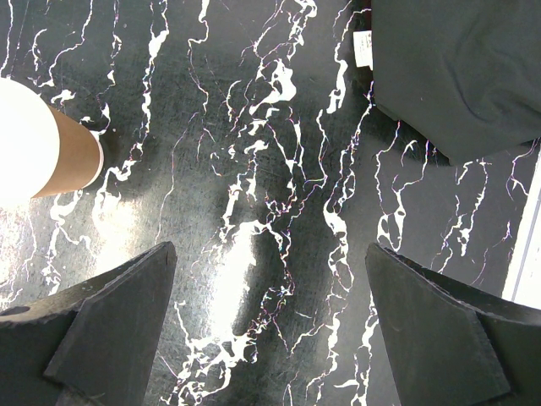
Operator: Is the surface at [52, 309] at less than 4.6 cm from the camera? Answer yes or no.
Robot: no
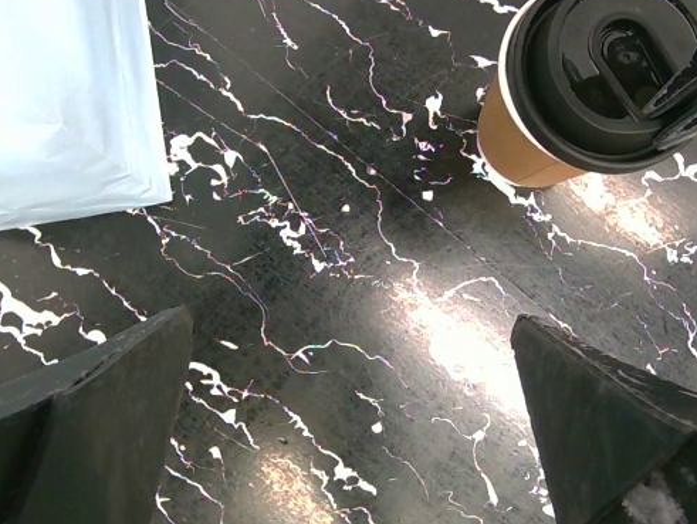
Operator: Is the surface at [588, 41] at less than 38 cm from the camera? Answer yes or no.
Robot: yes
